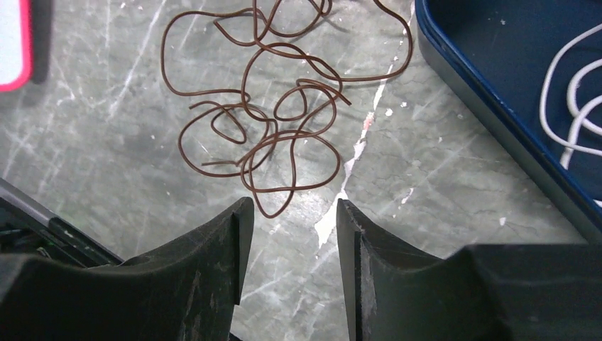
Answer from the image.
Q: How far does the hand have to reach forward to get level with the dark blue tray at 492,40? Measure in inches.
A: Approx. 2.3 in
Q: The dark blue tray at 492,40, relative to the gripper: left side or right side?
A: Right
